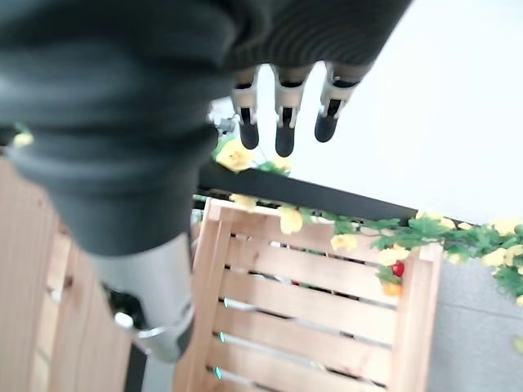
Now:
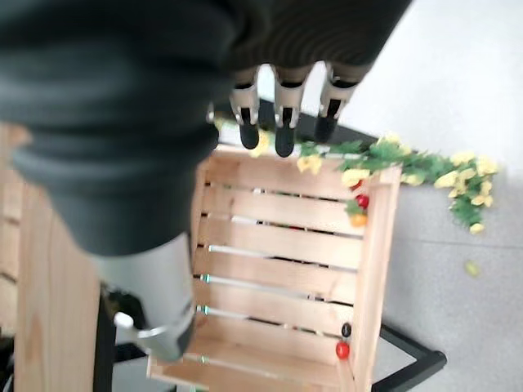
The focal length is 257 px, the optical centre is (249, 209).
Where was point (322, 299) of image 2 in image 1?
[351, 376]
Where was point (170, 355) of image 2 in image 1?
on the gripper
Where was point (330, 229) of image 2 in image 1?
[359, 294]
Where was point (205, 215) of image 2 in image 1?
[228, 267]
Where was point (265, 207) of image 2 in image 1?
[290, 265]
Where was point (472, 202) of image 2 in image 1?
[519, 270]
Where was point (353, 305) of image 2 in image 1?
[386, 387]
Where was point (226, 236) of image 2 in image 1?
[249, 292]
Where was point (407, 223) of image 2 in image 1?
[444, 285]
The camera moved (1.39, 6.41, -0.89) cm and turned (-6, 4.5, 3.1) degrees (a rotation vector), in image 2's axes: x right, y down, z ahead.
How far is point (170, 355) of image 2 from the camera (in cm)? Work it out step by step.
Match in image 1: it moves with the camera, so can't triangulate
Estimated depth ≈ 9.1 cm
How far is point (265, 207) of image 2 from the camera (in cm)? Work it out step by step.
Match in image 1: (290, 265)
Lens distortion: small
Without the rotation = (290, 265) rotated by (6, -4.5, -3.1) degrees = (271, 235)
Disparity in y = 235 − 207 = 28 px
Pixels from centre = 235 − 209 = 26 px
Depth = (focal length × move down − pixels from centre × move ahead) / disparity = (257 × 6.41 − 26 × (-0.89)) / 28 = (1647.37 − (-23.14)) / 28 = 1670.51 / 28 = 59.7 cm
